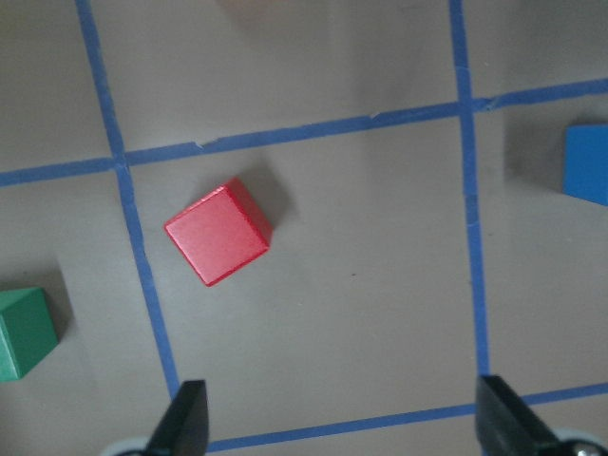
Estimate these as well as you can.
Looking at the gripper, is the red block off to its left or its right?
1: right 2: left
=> 2
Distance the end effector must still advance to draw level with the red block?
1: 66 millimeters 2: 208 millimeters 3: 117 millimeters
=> 3
